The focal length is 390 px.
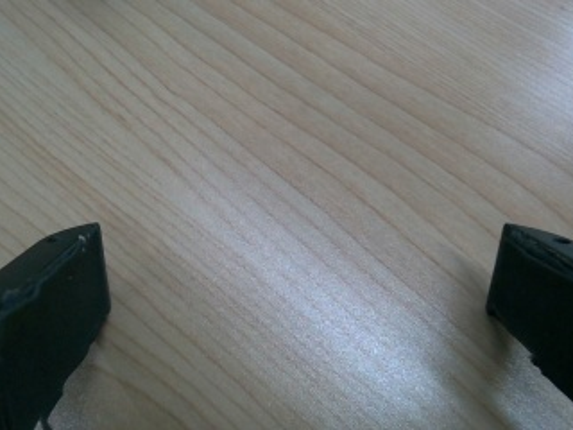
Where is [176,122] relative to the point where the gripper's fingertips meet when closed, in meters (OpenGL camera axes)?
(-0.037, 0.036, -0.008)

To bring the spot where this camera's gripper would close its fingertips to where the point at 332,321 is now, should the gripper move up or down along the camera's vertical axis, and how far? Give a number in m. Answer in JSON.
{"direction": "down", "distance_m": 0.020}

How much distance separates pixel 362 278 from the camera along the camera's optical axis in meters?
0.10

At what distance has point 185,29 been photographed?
0.14 metres

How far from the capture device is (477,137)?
124 mm

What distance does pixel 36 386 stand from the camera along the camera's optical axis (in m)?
0.06

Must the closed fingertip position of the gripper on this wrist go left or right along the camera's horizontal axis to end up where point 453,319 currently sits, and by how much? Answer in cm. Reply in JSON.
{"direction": "right", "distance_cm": 3.9}

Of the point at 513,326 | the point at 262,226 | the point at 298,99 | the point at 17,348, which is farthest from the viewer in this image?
the point at 298,99

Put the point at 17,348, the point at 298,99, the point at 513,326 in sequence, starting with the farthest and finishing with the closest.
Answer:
the point at 298,99 > the point at 513,326 > the point at 17,348

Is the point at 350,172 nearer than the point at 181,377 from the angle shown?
No

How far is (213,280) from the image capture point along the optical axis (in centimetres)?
9.9

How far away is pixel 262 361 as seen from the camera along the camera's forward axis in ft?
0.30

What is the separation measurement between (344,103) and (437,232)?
0.05m

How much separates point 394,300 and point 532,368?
34 mm

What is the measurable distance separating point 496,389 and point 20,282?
0.329 ft

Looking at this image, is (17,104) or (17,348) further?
(17,104)

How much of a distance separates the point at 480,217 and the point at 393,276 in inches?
1.25

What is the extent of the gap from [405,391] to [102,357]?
71 mm

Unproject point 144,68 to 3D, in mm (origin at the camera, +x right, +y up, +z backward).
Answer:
(-49, 50, -131)

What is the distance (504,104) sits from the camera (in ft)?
0.43

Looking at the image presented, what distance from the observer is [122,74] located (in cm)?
12.9

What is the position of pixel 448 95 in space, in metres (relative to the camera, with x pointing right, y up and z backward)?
(0.053, 0.039, -0.131)

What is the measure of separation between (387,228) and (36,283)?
0.274 ft

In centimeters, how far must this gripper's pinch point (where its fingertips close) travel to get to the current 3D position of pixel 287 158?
2.4

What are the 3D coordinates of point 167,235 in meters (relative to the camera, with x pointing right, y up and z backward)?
(-0.032, -0.006, -0.104)

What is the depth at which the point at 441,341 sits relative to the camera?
0.314ft

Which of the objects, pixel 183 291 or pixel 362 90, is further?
pixel 362 90
